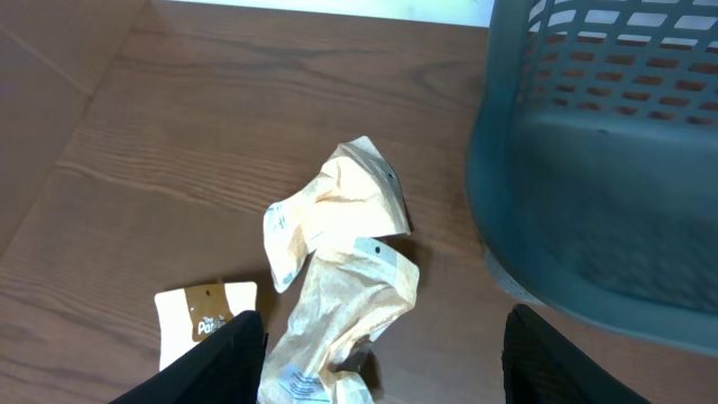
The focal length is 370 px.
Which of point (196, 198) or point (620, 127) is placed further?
point (196, 198)

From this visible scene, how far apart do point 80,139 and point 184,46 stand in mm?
224

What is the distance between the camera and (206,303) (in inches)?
17.13

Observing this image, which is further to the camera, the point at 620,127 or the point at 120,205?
the point at 120,205

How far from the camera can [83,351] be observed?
1.491 ft

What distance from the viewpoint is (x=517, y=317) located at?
87 mm

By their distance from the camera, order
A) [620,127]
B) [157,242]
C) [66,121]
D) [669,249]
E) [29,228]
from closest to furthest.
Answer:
[669,249] → [620,127] → [157,242] → [29,228] → [66,121]

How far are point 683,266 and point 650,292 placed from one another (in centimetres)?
4.5

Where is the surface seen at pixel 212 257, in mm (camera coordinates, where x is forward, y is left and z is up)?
(473, 194, -72)

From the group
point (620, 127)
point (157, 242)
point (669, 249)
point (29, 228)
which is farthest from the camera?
point (29, 228)

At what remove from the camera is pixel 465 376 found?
387 mm

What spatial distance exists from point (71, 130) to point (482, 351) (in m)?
0.686

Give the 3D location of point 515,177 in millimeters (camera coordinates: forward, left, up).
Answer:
(418, -177, 28)

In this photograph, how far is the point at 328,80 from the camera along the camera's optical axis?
54.5cm

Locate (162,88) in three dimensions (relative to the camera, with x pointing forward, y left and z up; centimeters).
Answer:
(58.5, 32.3, 18.5)

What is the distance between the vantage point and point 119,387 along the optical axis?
0.433 meters

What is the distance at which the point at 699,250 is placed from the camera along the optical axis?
36.8cm

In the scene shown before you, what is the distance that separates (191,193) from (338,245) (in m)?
0.230

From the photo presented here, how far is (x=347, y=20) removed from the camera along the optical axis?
1.901 feet

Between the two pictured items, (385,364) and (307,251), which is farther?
(307,251)

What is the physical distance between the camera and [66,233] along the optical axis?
51.7 centimetres

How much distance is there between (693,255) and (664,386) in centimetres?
13.5

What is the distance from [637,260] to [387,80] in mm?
377
